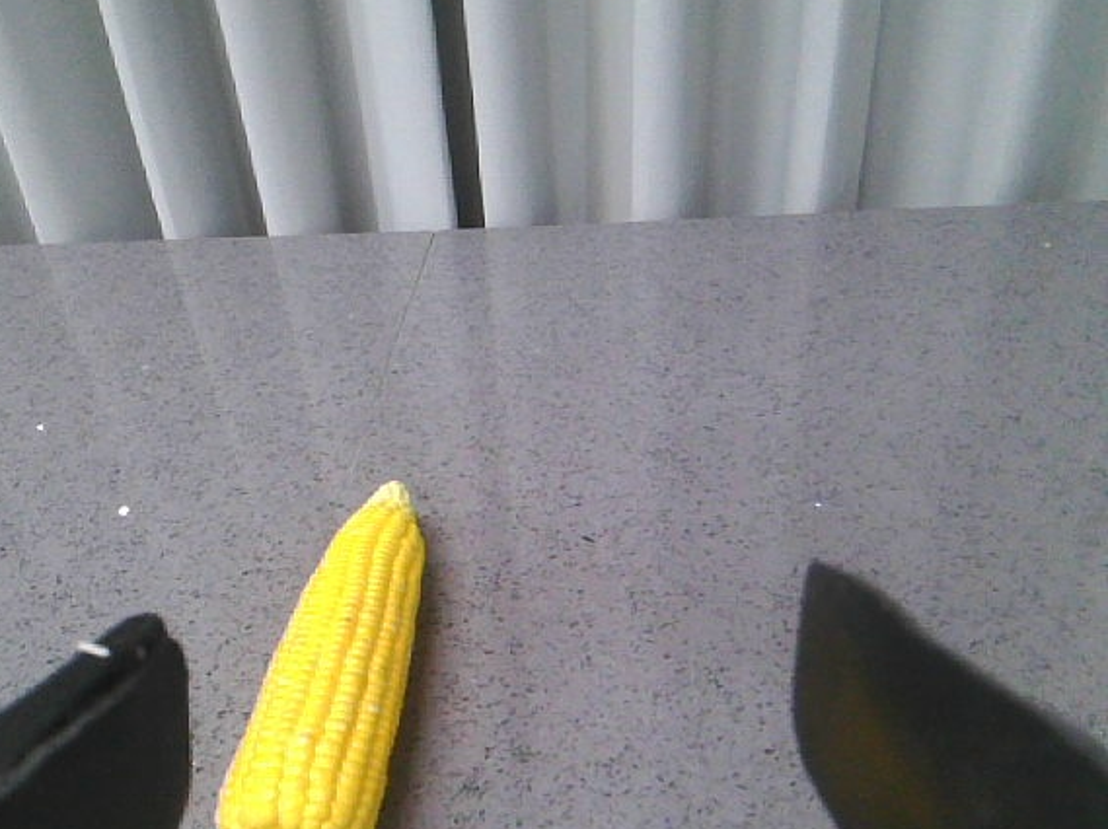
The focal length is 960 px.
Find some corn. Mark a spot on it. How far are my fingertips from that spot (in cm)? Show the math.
Where the fingertips would meet: at (503, 676), depth ≈ 11.7 cm
Corn: at (304, 781), depth ≈ 28.7 cm
Forward = object depth - fingertip depth = 28.7 - 11.7 = 17.0 cm
Right of the fingertips ≈ -5.5 cm
Down from the fingertips ≈ 7.8 cm
Straight-line distance = sqrt(forward^2 + right^2 + down^2) = sqrt(17.0^2 + (-5.5)^2 + 7.8^2) = 19.5 cm
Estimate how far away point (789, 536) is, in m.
0.423
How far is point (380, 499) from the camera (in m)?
0.416
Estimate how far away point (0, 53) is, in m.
0.708
